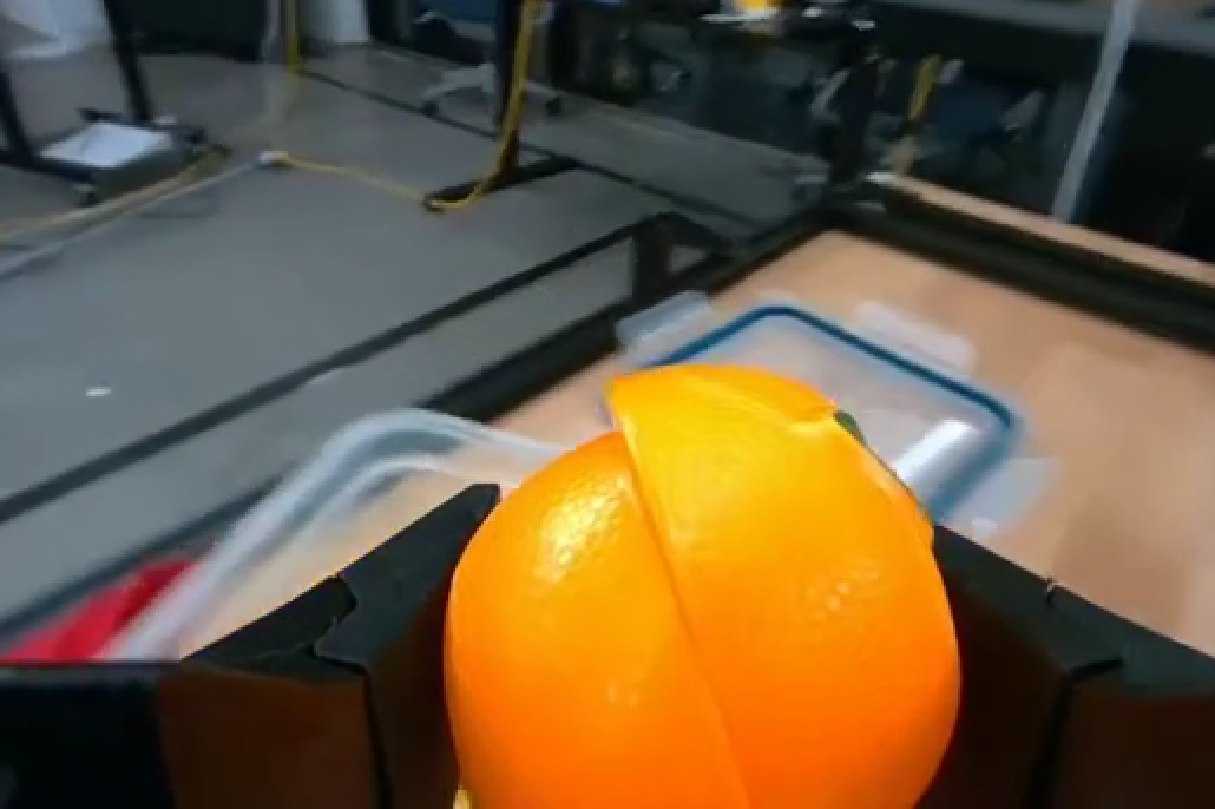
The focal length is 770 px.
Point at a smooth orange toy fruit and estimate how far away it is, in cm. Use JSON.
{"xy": [701, 635], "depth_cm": 6.6}
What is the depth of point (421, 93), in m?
3.940
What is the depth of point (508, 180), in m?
3.081
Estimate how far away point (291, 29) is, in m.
4.061
